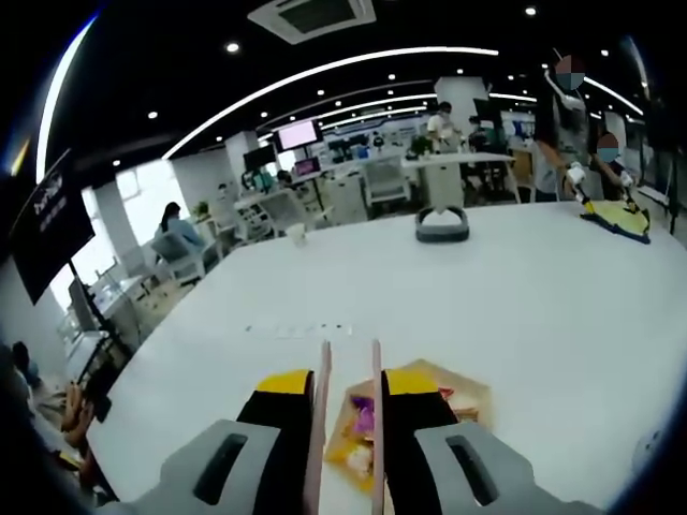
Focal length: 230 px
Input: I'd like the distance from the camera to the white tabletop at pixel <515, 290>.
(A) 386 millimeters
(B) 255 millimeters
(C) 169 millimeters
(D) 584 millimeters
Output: (A)
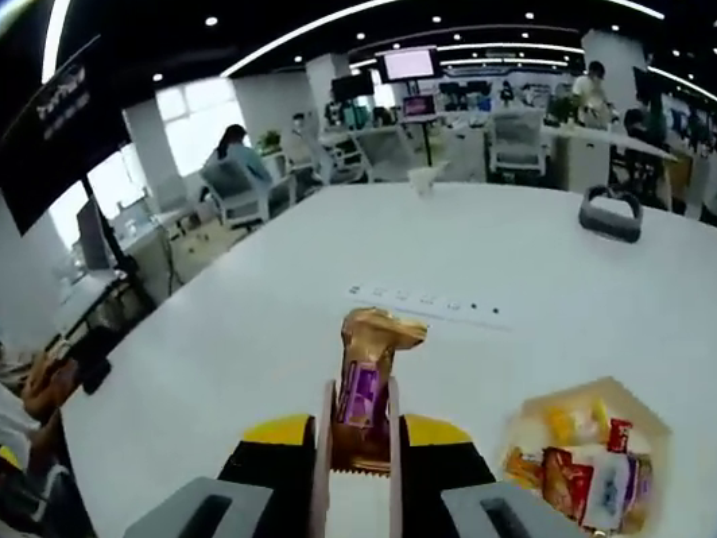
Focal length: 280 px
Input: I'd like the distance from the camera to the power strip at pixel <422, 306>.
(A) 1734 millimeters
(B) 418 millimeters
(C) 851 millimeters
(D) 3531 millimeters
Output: (B)
